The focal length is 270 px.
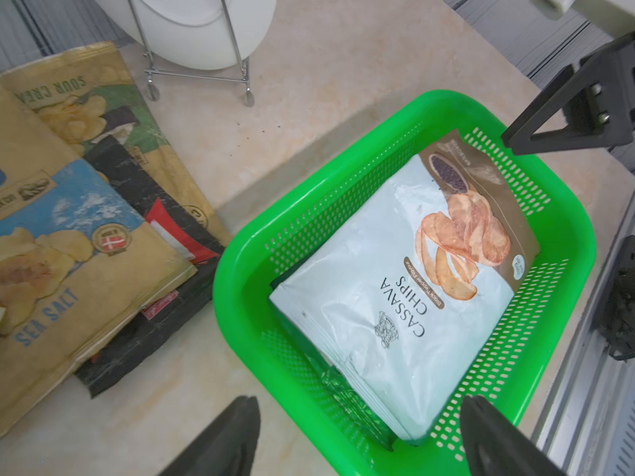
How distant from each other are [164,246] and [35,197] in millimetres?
109

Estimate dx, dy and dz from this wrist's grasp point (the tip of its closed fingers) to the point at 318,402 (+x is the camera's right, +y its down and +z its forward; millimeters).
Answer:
(-11, 59, 102)

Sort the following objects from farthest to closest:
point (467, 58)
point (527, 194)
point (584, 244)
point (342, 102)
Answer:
point (467, 58)
point (342, 102)
point (527, 194)
point (584, 244)

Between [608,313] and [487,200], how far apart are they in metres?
0.282

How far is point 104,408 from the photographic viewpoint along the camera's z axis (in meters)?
0.253

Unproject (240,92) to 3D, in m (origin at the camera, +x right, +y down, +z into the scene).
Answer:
(-0.101, -0.185, 0.392)

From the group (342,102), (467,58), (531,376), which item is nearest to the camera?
(531,376)

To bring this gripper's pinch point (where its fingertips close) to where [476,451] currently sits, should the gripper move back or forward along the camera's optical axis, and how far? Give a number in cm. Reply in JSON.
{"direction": "back", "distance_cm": 2.2}

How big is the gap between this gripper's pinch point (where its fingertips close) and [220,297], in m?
0.142

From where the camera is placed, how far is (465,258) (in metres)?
0.261

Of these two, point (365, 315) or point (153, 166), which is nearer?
point (365, 315)

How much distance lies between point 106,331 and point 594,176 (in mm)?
738

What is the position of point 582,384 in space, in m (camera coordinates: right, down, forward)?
(0.352, 0.182, 0.302)

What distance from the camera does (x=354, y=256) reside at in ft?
0.846

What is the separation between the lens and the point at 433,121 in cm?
33.0

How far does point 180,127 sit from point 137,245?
157mm

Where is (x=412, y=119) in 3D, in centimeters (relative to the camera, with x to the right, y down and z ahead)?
(11.0, -12.5, 29.8)

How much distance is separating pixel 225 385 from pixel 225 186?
0.674 ft

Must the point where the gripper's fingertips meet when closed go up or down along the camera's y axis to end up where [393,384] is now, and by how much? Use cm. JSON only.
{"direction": "down", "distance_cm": 6.7}

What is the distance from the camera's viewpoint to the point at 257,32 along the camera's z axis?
332 millimetres

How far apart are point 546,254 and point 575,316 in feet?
0.422

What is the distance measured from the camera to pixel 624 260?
359 mm

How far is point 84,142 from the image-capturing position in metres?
0.312

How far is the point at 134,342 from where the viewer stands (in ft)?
0.855

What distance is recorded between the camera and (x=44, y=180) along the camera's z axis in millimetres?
280

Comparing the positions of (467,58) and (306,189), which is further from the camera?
(467,58)
